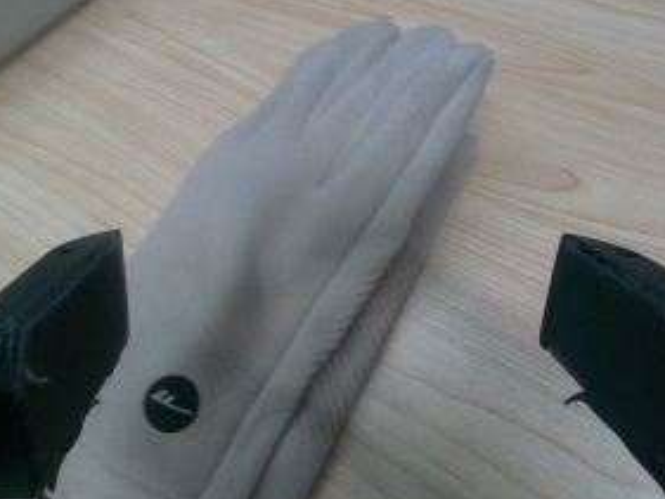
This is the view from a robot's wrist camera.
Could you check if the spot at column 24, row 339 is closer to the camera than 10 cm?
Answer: yes
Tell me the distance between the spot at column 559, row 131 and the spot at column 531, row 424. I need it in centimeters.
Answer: 12.1 cm
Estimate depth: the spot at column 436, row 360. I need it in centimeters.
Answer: 17.0 cm
